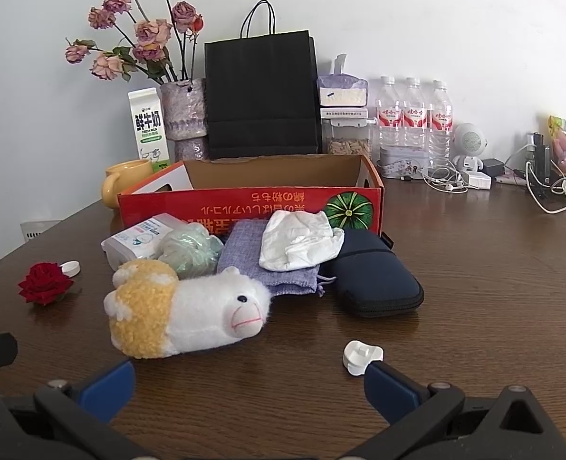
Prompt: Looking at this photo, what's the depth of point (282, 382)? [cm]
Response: 21.5 centimeters

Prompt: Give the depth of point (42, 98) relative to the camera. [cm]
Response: 96.9 centimeters

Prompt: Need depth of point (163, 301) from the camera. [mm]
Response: 221 millimeters

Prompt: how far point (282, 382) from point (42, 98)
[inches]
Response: 49.7 inches

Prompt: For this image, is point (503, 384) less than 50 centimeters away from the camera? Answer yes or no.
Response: yes

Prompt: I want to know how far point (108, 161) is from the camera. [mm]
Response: 1009 millimeters

